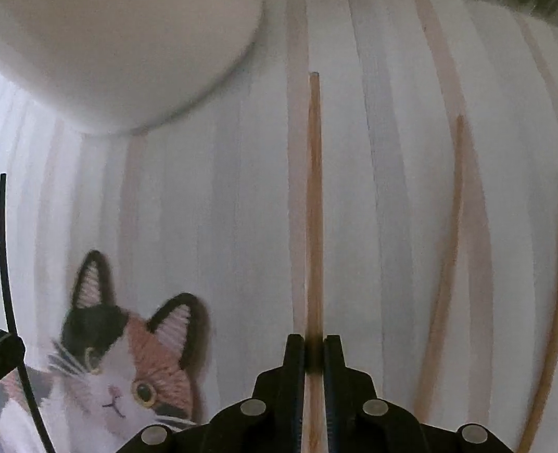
The depth at pixel (404, 286) is 13.5 centimeters.
Straight-line distance, pixel (404, 286) to pixel (154, 245): 12.3 centimeters.
The picture puts pixel (154, 144) at a depth of 16.7 centimeters.
Of pixel (519, 367) and pixel (369, 31), the camera is closer to pixel (519, 367).
Along the camera's viewing axis, pixel (210, 148) is 16.1 centimeters out.
As far as I can tell, pixel (154, 245) is 15.6 centimeters from the camera.
Pixel (338, 195) sits 14.7 centimeters from the camera.
